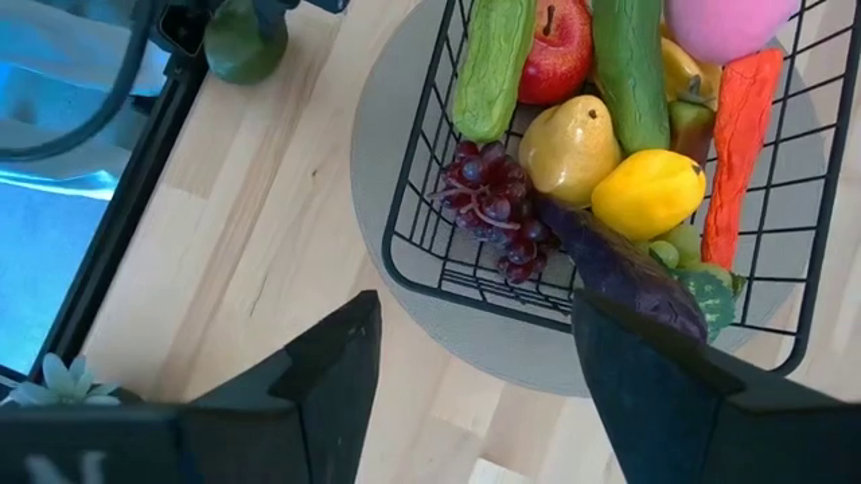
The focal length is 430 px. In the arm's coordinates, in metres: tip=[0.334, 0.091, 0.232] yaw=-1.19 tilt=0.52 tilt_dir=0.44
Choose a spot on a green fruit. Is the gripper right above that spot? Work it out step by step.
Green fruit: at (474, 123)
Spot straight below the gripper: (450, 311)
Gap right in the picture ≈ 0.014 m
Gap up in the picture ≈ 0.118 m
Picture right, in the arm's axes = (cos(yaw), sin(yaw)) = (cos(-1.19), sin(-1.19)) = (0.372, -0.928)
Picture up, in the arm's axes = (-sin(yaw), cos(yaw)) = (0.928, 0.372)
Move = gap right * picture right + gap up * picture up = 0.014 * (0.372, -0.928) + 0.118 * (0.928, 0.372) = (0.115, 0.031) m
Goal = tip + move = (0.334, 0.091) + (0.115, 0.031) = (0.449, 0.122) m
Distance to move = sqrt(0.115^2 + 0.031^2) = 0.119 m
Lined up (within 0.02 m)? 0.119 >= 0.02, so no
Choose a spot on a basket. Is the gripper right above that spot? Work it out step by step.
Basket: at (440, 262)
Spot straight below the gripper: (450, 311)
Gap right in the picture ≈ -0.008 m
Gap up in the picture ≈ 0.039 m
Picture right, in the arm's axes = (cos(yaw), sin(yaw)) = (cos(-1.19), sin(-1.19)) = (0.372, -0.928)
Picture up, in the arm's axes = (-sin(yaw), cos(yaw)) = (0.928, 0.372)
Move = gap right * picture right + gap up * picture up = -0.008 * (0.372, -0.928) + 0.039 * (0.928, 0.372) = (0.033, 0.022) m
Goal = tip + move = (0.334, 0.091) + (0.033, 0.022) = (0.367, 0.113) m
Distance to move = sqrt(0.033^2 + 0.022^2) = 0.040 m
Lined up (within 0.02 m)? 0.040 >= 0.02, so no
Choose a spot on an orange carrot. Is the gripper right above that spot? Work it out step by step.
Orange carrot: at (751, 73)
Spot straight below the gripper: (450, 311)
Gap right in the picture ≈ 0.184 m
Gap up in the picture ≈ 0.146 m
Picture right, in the arm's axes = (cos(yaw), sin(yaw)) = (cos(-1.19), sin(-1.19)) = (0.372, -0.928)
Picture up, in the arm's axes = (-sin(yaw), cos(yaw)) = (0.928, 0.372)
Move = gap right * picture right + gap up * picture up = 0.184 * (0.372, -0.928) + 0.146 * (0.928, 0.372) = (0.204, -0.116) m
Goal = tip + move = (0.334, 0.091) + (0.204, -0.116) = (0.538, -0.025) m
Distance to move = sqrt(0.204^2 + (-0.116)^2) = 0.235 m
Lined up (within 0.02 m)? 0.235 >= 0.02, so no
